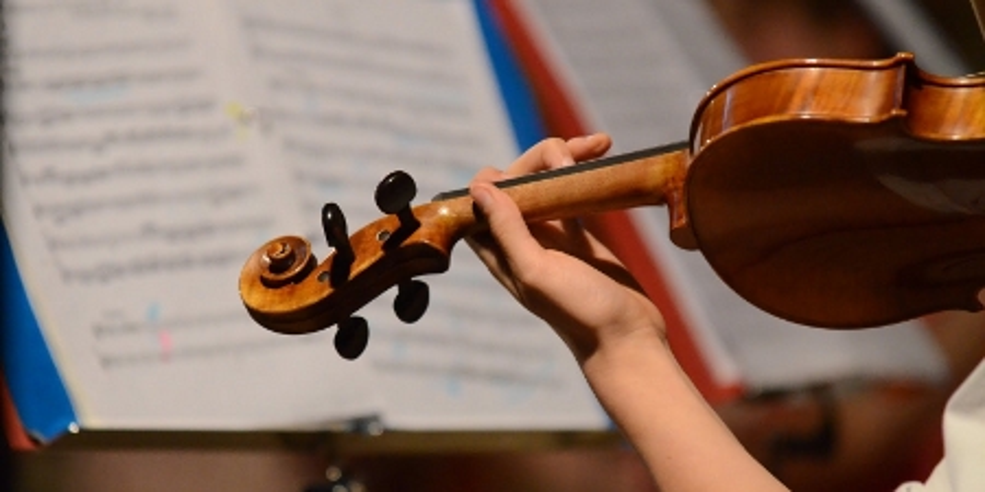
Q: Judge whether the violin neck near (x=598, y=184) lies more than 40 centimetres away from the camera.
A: yes
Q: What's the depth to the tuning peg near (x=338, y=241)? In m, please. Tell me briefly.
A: From the lens, the tuning peg near (x=338, y=241) is about 0.801 metres away.
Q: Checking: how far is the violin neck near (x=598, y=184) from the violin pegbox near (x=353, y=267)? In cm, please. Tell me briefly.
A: distance from the violin neck near (x=598, y=184) to the violin pegbox near (x=353, y=267) is roughly 12.2 centimetres
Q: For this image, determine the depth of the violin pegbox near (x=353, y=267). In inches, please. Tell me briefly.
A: The violin pegbox near (x=353, y=267) sits 32.2 inches from the camera.
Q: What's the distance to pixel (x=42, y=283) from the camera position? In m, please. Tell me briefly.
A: The camera sees pixel (x=42, y=283) at a depth of 0.988 metres.
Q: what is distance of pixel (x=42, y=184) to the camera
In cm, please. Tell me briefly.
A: Along the camera's viewing axis, pixel (x=42, y=184) is 101.5 centimetres out.
